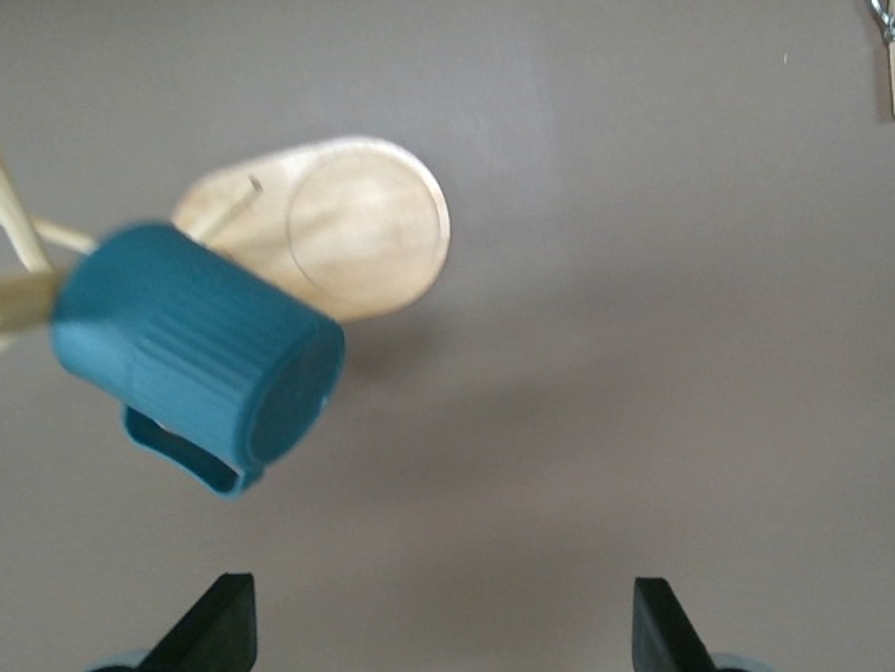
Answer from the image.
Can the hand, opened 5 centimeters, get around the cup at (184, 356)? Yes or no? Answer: no
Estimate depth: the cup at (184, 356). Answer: ~25 centimeters
